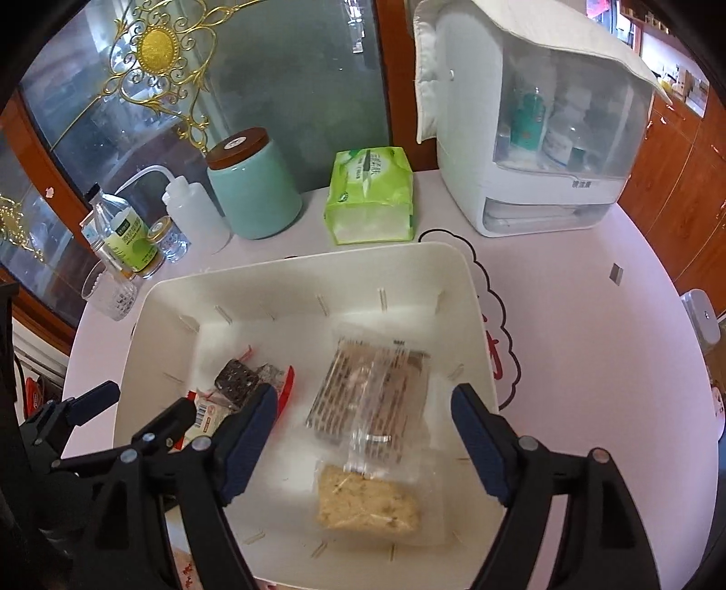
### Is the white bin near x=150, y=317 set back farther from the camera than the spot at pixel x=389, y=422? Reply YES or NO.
YES

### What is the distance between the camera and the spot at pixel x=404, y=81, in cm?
28.3

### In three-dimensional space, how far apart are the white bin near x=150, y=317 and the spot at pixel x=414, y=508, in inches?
12.1

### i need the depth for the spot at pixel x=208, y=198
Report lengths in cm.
31.9

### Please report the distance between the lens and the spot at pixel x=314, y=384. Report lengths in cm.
25.5

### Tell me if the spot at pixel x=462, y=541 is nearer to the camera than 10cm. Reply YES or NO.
NO

